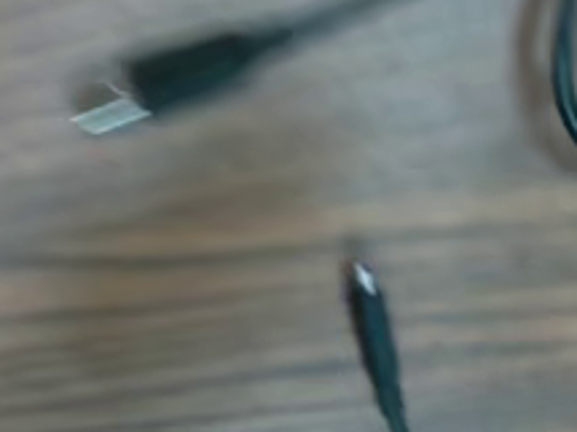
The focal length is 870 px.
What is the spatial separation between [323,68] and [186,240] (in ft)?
0.172

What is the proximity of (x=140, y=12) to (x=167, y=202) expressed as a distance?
0.142ft

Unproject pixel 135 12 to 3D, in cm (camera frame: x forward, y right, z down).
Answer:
(21.3, -3.3, -4.5)

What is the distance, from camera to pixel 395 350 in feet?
0.727

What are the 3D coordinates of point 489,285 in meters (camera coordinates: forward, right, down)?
(0.220, 0.052, 0.018)

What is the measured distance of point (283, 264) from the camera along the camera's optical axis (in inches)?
8.63

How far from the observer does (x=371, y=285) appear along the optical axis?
220mm

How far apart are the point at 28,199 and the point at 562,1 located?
135mm

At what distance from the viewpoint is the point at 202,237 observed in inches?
8.61

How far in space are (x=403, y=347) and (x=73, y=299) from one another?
0.264 feet

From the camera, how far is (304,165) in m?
0.217

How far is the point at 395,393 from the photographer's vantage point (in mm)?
222

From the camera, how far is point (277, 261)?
21.9 centimetres

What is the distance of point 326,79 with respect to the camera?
0.215 m

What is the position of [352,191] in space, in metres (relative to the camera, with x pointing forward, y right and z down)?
(0.217, 0.016, -0.006)

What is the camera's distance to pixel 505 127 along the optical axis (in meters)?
0.215

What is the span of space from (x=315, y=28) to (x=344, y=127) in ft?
0.078

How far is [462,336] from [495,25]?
78mm
